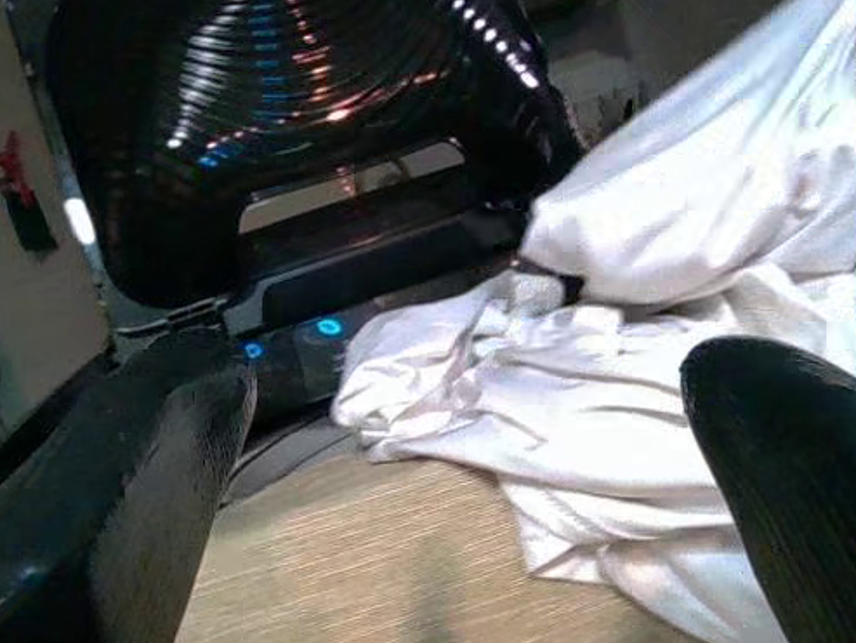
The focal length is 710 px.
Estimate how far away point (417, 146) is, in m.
0.68
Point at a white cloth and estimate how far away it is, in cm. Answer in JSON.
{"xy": [744, 245], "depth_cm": 25.5}
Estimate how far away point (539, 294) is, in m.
0.30
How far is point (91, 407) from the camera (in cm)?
7.2
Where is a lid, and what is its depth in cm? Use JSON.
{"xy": [249, 49], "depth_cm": 64.7}
